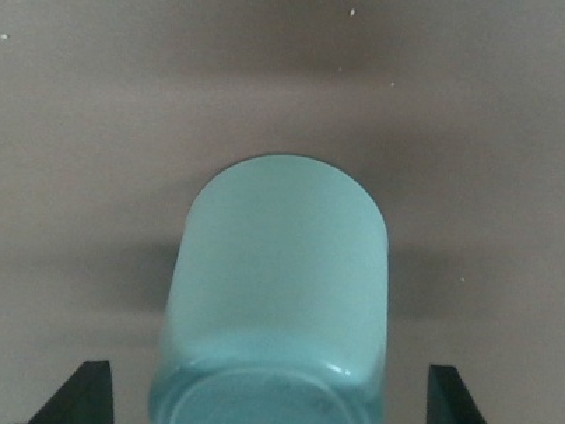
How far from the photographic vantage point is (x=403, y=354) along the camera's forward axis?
218mm

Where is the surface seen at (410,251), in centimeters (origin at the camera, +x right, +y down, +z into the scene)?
(4.7, 1.4, 19.6)

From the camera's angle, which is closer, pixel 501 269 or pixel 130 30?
pixel 130 30

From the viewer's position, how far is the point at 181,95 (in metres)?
0.176

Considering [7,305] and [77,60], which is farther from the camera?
[7,305]

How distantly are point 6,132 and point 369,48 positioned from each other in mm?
125

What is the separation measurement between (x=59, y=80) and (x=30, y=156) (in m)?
0.031

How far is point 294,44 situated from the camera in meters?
0.165

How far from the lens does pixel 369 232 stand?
0.571 feet

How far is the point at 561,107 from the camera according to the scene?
167mm

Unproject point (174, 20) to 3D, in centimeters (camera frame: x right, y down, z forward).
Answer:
(-3.3, -5.9, 16.5)

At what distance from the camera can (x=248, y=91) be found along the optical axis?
0.569 feet

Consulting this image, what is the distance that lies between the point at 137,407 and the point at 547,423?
6.96 inches

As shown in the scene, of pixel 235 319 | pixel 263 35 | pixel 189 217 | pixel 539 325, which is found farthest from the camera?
pixel 539 325

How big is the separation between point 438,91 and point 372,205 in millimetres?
44

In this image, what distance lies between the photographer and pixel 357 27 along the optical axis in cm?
16.1

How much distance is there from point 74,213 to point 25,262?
31mm

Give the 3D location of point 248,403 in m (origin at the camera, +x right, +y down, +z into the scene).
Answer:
(-0.008, 0.043, 0.124)

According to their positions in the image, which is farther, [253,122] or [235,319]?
[253,122]

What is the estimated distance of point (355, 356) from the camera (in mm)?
125

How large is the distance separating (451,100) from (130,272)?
13.2cm

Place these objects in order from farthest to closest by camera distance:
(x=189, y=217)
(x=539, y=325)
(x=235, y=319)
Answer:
(x=539, y=325) → (x=189, y=217) → (x=235, y=319)

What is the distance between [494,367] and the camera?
21.8 centimetres
